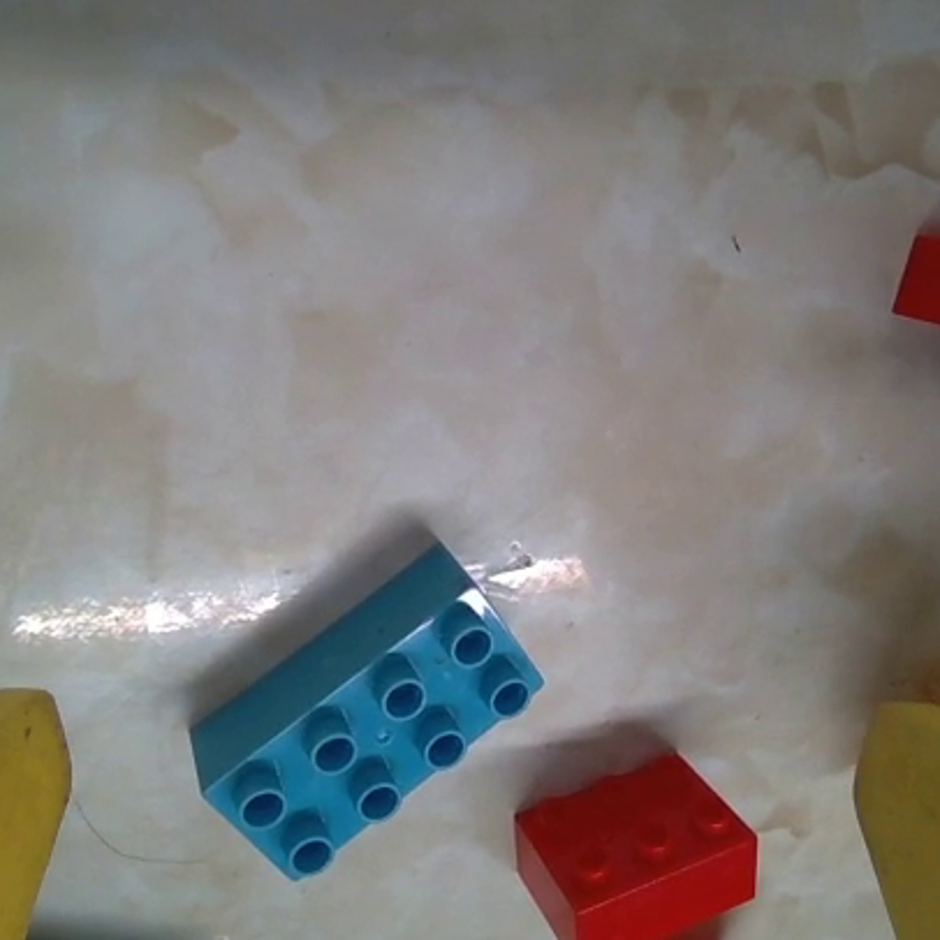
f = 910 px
how big is the blue brick seen at (371, 716) lengthwise
Answer:
6.2 cm
Can the hand, opened 1.6 cm, get around the blue brick seen at (371, 716)? (Y/N)
Answer:
N
What's the z-distance of the blue brick seen at (371, 716) from the camera?
Answer:
17.5 cm
